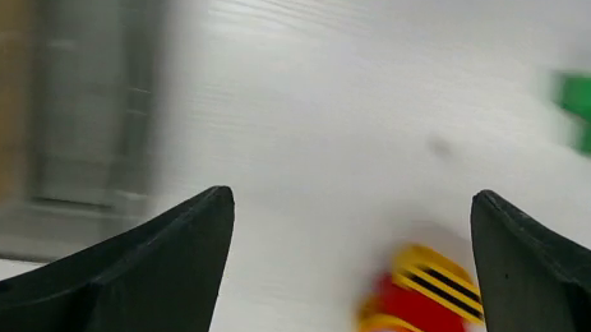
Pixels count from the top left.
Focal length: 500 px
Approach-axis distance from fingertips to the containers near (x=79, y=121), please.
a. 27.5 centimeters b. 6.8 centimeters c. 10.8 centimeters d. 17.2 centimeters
c. 10.8 centimeters
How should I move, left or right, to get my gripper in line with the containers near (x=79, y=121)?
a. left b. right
a. left
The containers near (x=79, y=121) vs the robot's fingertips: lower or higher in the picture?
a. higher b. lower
a. higher
